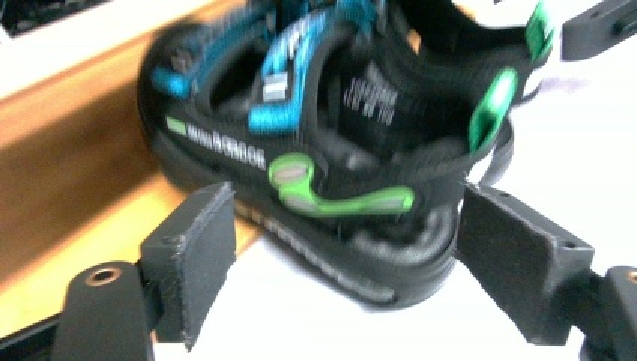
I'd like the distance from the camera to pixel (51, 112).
~8.8 inches

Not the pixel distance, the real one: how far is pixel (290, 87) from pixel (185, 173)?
~2.7 inches

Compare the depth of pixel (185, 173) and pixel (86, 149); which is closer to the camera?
Pixel (185, 173)

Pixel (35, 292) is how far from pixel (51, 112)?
~5.3 inches

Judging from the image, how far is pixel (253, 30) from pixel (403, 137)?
~3.8 inches

